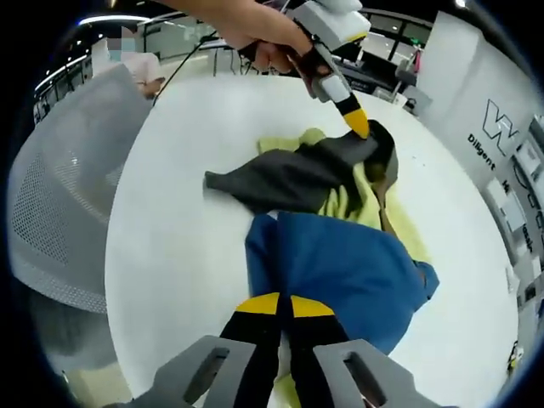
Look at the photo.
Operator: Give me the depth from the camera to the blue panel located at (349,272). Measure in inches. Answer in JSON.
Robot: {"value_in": 4.4}
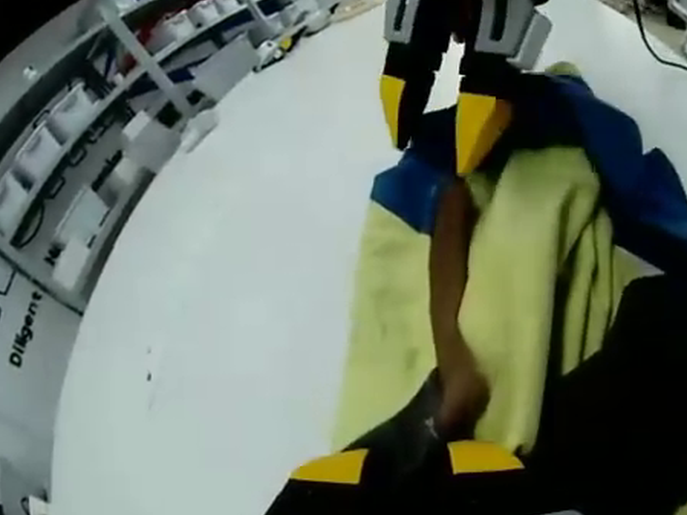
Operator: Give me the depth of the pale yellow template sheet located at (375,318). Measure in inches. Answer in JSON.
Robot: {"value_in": 6.6}
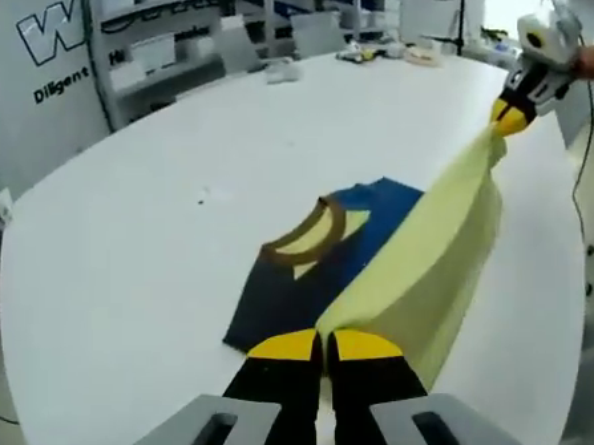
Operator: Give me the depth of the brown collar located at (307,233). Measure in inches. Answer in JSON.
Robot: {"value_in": 14.8}
